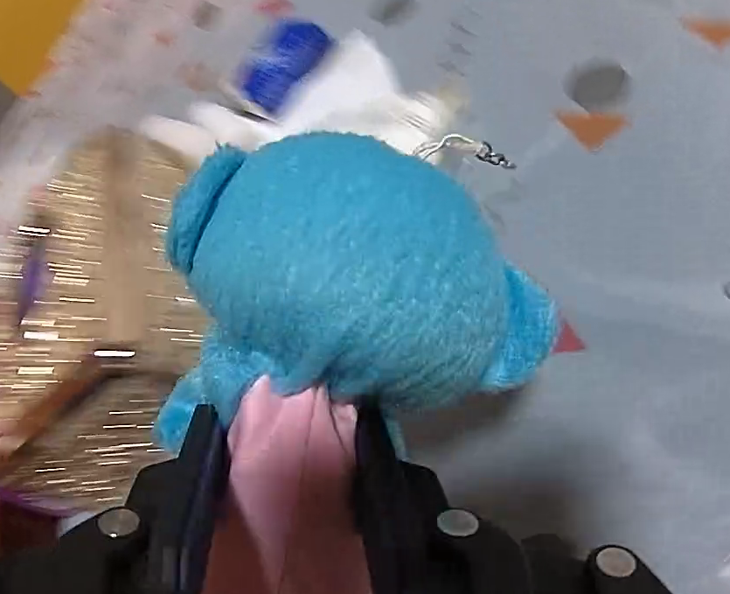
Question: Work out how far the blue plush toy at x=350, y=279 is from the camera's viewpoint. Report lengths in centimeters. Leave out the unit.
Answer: 8.9

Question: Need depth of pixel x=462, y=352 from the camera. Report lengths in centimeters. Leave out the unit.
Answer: 9.9

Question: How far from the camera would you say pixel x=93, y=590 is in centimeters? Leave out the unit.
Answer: 5.9

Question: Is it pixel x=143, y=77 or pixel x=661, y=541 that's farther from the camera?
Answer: pixel x=143, y=77

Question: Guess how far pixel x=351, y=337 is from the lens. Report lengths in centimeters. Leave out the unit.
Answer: 9.1

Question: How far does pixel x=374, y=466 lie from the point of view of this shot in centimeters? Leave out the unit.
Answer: 9.3

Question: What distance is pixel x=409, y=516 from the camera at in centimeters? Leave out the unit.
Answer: 8.3

